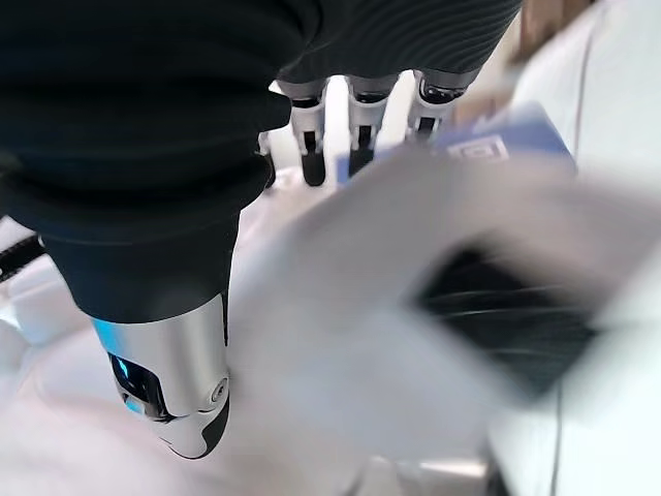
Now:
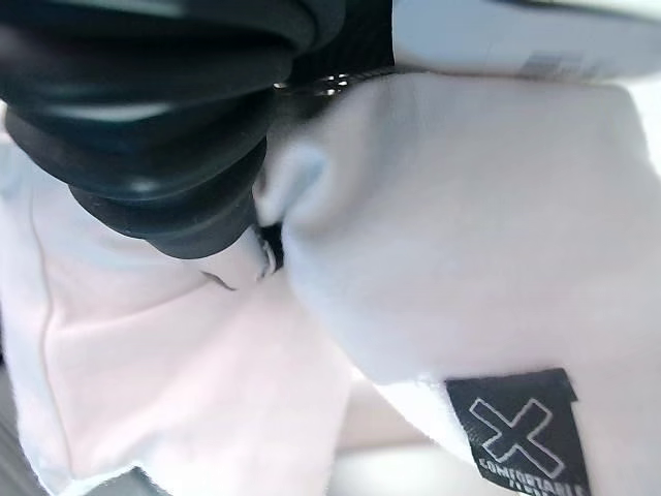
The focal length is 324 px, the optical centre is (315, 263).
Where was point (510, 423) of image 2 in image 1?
out of view
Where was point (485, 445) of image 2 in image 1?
out of view
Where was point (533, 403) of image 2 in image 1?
out of view
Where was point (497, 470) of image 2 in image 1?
out of view
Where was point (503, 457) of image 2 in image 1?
out of view
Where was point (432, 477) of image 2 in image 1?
out of view
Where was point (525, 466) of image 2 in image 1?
out of view
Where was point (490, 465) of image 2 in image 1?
out of view
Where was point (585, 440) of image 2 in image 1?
out of view
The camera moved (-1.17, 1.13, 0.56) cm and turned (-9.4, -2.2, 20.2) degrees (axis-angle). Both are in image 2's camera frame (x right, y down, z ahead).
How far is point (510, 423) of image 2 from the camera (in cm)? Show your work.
Same point in image 1: out of view, so can't triangulate
Depth: about 7.3 cm
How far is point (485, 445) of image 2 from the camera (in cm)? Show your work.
Same point in image 1: out of view, so can't triangulate
Depth: about 7.5 cm
